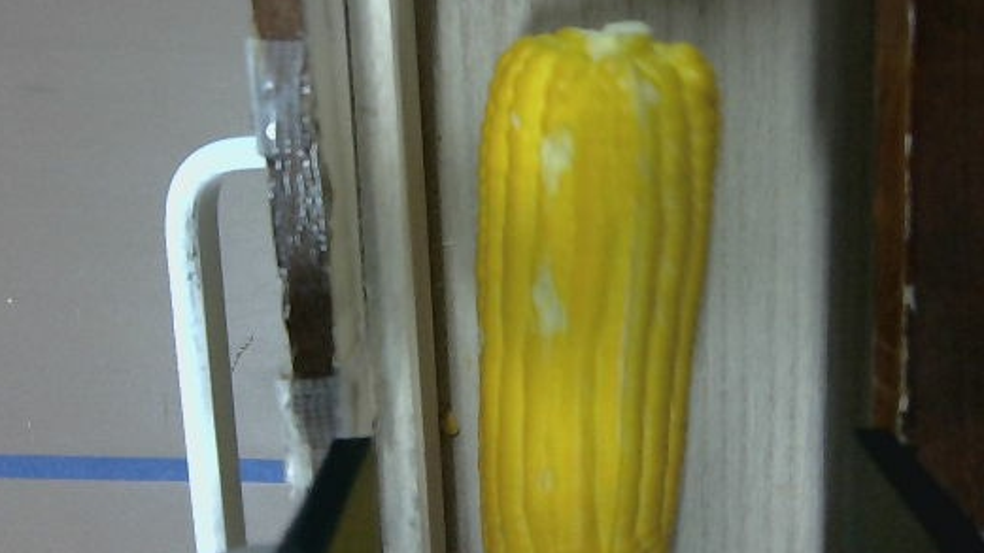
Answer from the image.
Query: how far away is the corn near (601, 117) from the camera in this shot
Result: 17.7 cm
Query: The corn: does the gripper go up or down in its camera picture to point straight at it?
Result: up
